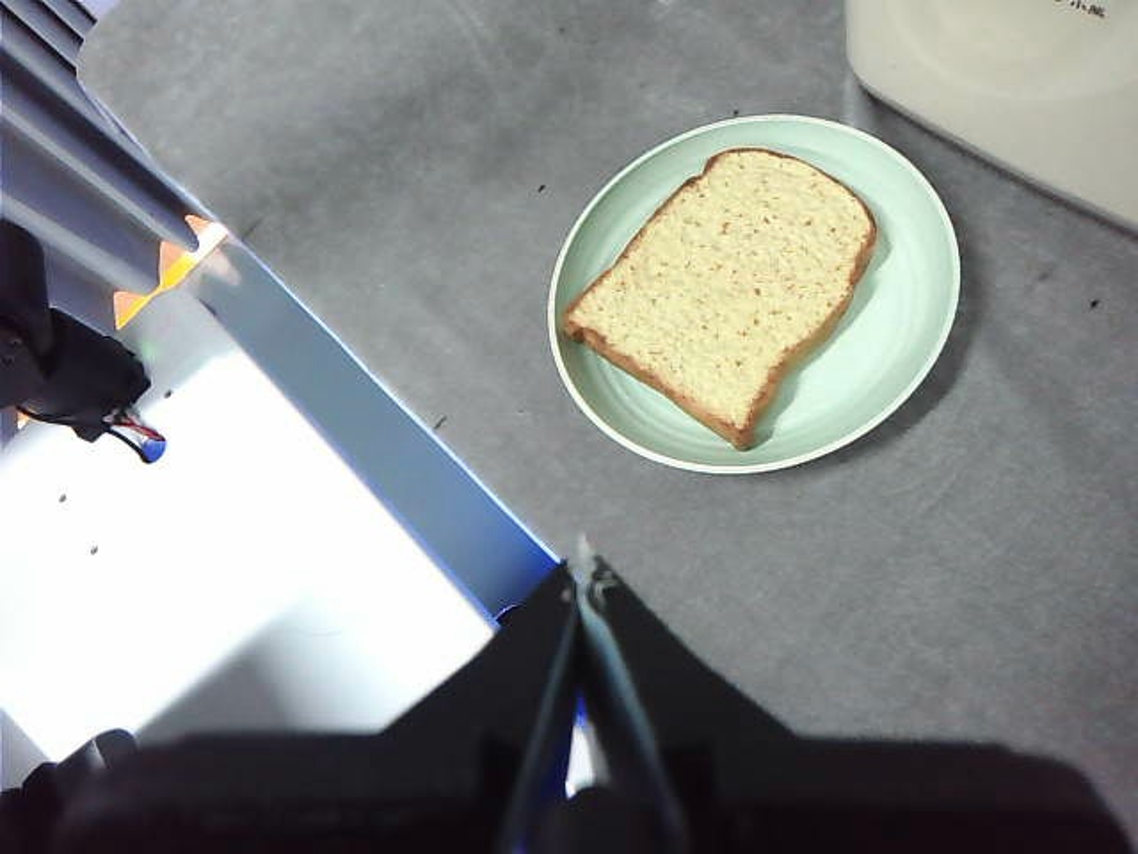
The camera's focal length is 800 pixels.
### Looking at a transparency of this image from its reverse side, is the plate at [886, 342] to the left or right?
Left

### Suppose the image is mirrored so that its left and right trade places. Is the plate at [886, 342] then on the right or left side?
Left

